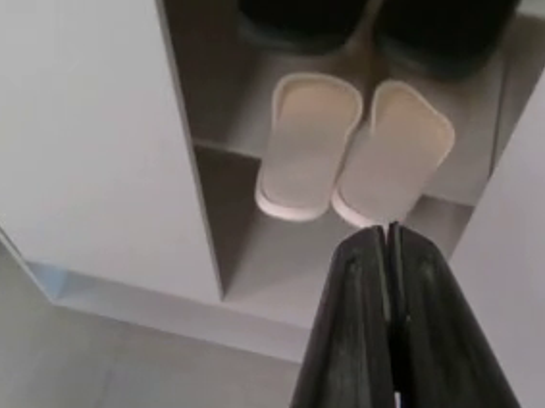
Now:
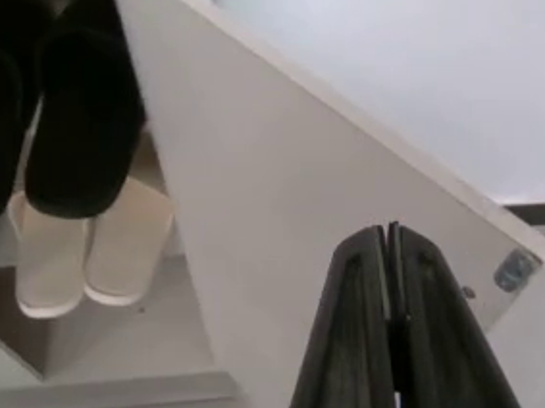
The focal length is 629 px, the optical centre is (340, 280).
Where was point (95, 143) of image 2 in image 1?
[454, 6]
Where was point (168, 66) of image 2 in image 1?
out of view
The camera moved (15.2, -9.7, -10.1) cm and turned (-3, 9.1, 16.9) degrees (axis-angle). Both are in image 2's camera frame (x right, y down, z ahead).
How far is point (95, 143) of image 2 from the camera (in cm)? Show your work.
Match in image 1: (454, 6)
Lens distortion: small
With the camera's turn undone = (454, 6) rotated by (3, -9.1, -16.9) degrees = (265, -39)
Parallax in y = -39 - 143 = -182 px
Pixels from centre = -39 - 280 = -319 px
Depth = (focal length * move down - pixels from centre * move ahead) / parallax = (629 * (-9.7) - (-319) * (-10.1)) / (-182) = (-6101.3 - 3221.9) / (-182) = -9323.2 / (-182) = 51.2 cm
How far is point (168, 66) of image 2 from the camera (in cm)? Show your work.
Match in image 1: out of view, so can't triangulate
Depth ~ 36.9 cm
